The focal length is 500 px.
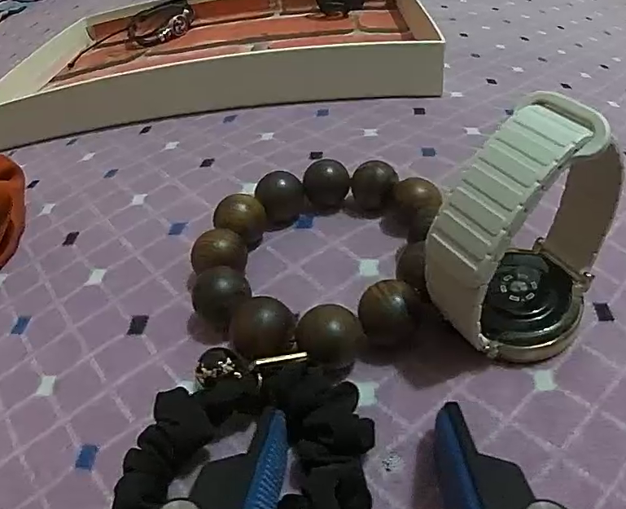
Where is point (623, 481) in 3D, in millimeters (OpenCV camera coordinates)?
(81, 58, 103)

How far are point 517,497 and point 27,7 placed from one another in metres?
1.273

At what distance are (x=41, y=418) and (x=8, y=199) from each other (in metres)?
0.107

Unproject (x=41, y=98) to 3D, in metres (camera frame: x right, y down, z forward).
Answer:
(-0.176, -0.103, 0.281)

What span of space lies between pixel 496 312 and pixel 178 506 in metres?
0.105

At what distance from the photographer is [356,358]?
146mm

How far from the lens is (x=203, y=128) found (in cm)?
27.5

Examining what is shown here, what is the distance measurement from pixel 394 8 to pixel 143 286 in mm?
391

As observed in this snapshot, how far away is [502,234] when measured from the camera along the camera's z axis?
0.110m

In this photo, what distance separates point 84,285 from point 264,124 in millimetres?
134

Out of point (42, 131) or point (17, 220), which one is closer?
point (17, 220)

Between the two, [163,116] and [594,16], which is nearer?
[163,116]

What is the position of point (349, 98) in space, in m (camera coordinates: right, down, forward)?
(0.020, -0.092, 0.285)

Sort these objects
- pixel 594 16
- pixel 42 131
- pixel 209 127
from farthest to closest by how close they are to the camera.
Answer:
1. pixel 594 16
2. pixel 42 131
3. pixel 209 127

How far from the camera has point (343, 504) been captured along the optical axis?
10.5 cm

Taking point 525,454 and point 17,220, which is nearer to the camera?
point 525,454

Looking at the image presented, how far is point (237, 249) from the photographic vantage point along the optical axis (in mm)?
168

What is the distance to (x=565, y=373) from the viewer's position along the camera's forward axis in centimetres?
13.2

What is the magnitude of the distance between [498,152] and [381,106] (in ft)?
0.561

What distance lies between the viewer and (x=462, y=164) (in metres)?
0.219

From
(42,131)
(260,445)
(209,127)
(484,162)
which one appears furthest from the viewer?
(42,131)

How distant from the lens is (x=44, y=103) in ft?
0.931

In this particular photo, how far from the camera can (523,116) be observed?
0.118 m
